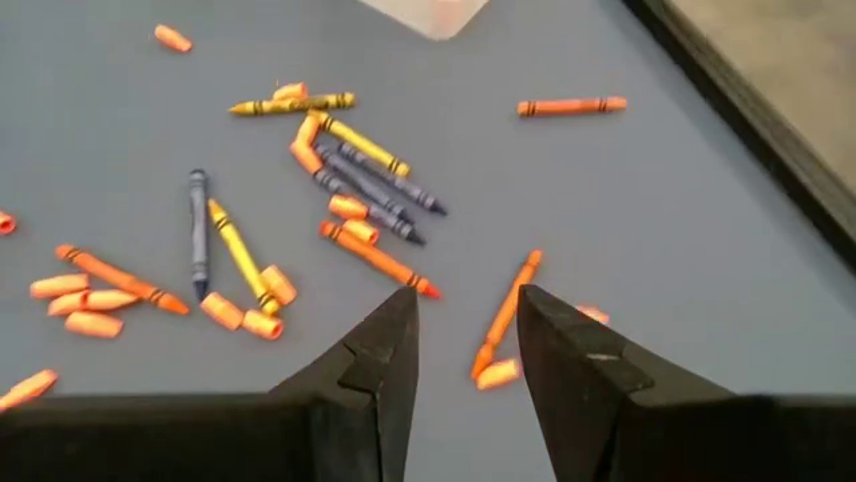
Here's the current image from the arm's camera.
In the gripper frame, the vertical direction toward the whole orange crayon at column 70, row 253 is down.
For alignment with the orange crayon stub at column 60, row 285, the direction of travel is left.
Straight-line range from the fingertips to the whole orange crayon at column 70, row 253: 27.9 centimetres.
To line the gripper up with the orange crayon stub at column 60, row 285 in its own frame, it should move 22.8 centimetres left and 6.1 centimetres down.
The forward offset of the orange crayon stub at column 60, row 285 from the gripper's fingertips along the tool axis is 13.3 centimetres.
